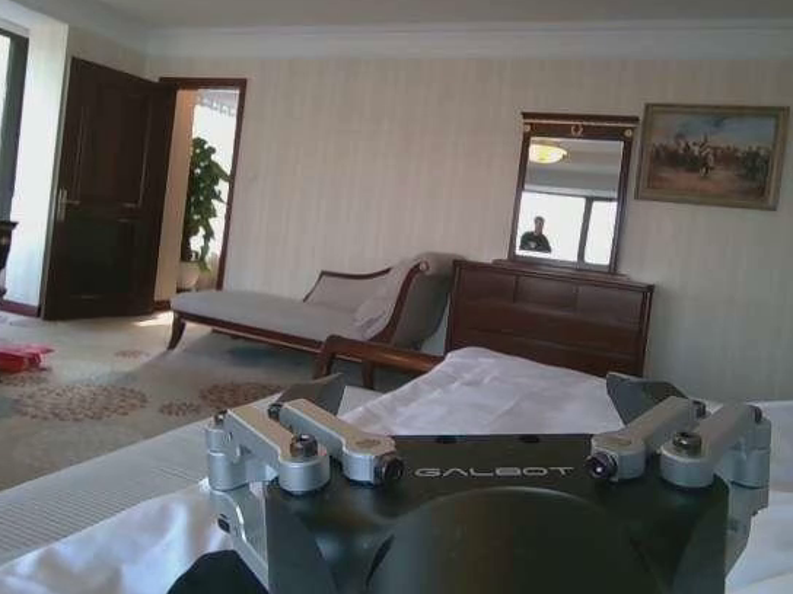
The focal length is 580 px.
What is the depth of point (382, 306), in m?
3.457
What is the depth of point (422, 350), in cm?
395.0
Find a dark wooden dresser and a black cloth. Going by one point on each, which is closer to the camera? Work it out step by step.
Dark wooden dresser: at (580, 319), depth: about 321.0 cm
Black cloth: at (532, 242), depth: about 375.0 cm
Compare the depths: 321.0 < 375.0
Closer to the camera: dark wooden dresser
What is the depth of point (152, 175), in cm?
471.2
